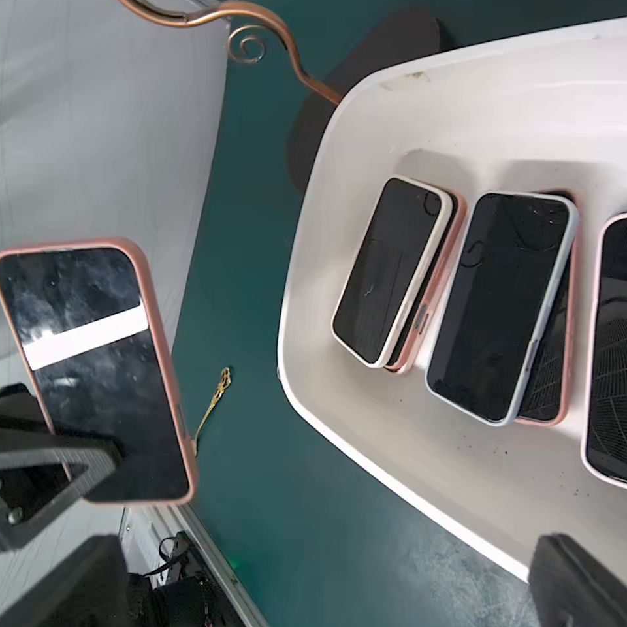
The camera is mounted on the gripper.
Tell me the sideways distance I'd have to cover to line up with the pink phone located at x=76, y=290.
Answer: left: 11.5cm
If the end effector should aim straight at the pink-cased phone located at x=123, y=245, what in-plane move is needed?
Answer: left: 9.0cm; up: 2.4cm
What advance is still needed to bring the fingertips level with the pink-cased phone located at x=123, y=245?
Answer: 13.2cm
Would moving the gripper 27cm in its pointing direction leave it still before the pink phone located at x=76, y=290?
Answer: no
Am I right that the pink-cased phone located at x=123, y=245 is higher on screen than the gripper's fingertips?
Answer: yes
